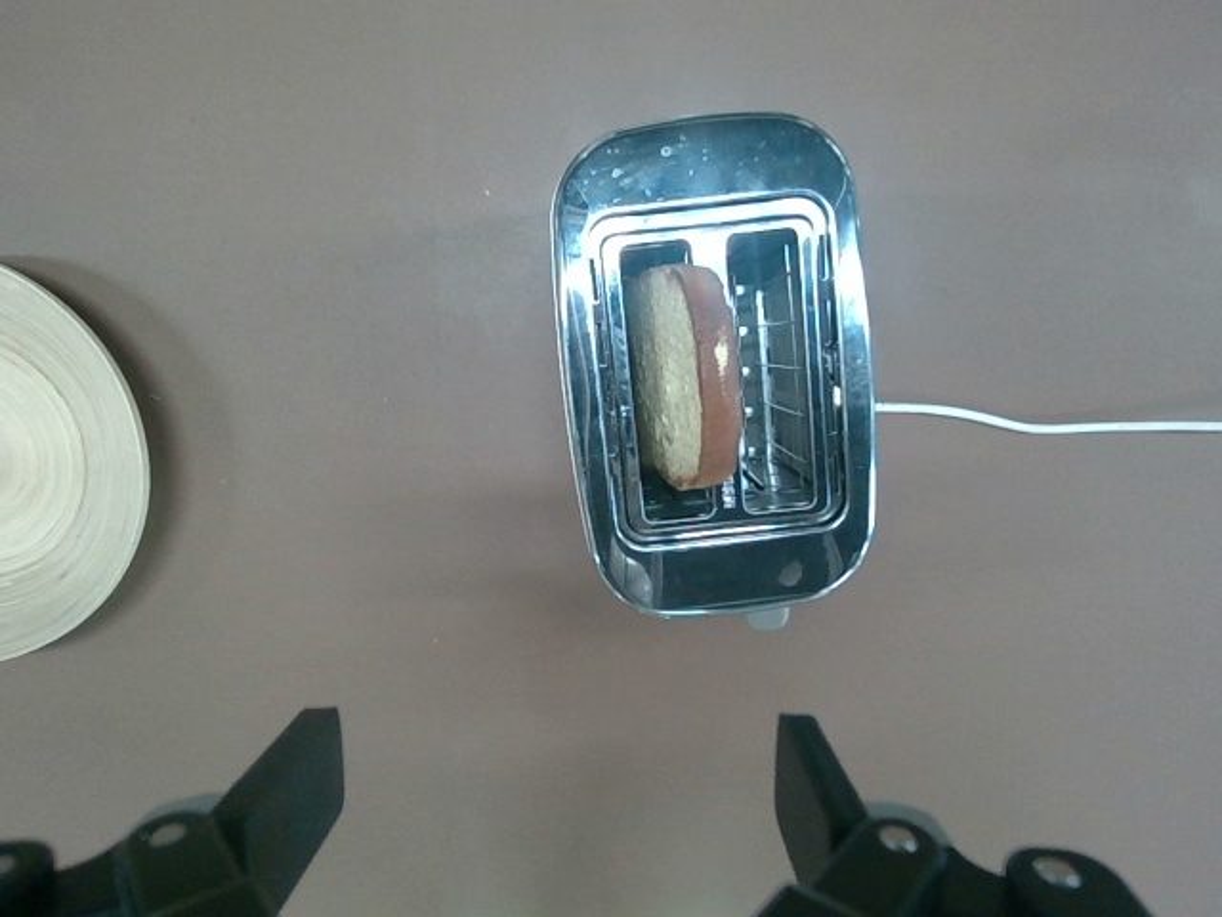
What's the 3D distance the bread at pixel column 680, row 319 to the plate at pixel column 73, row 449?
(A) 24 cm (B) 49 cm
(B) 49 cm

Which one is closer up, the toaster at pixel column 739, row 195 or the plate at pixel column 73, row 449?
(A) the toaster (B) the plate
(A) the toaster

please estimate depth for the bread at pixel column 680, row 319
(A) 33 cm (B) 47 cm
(A) 33 cm

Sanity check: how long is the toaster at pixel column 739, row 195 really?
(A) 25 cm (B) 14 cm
(A) 25 cm

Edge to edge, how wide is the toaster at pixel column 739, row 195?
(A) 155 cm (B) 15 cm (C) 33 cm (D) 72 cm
(B) 15 cm

